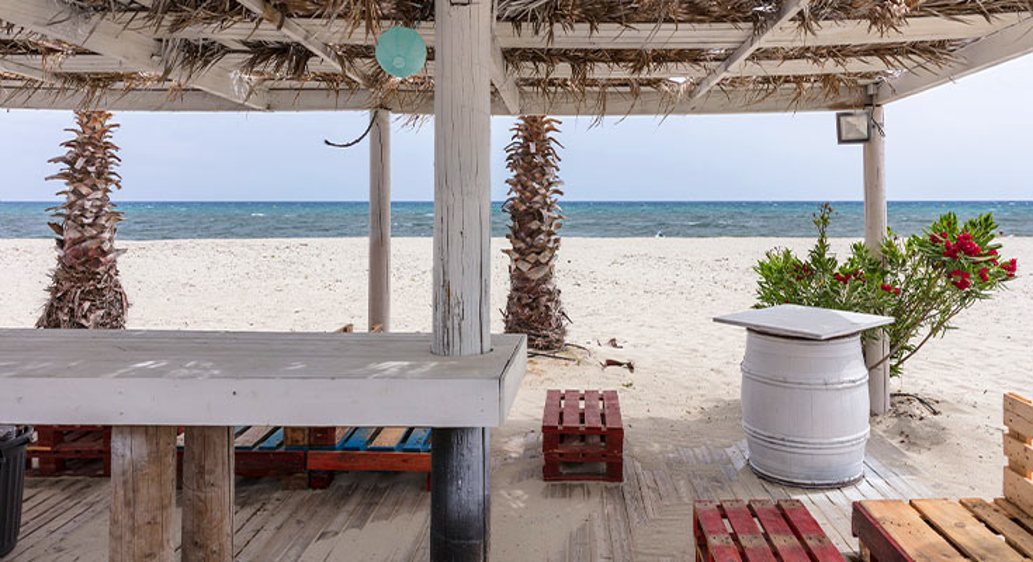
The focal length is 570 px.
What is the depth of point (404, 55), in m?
2.207
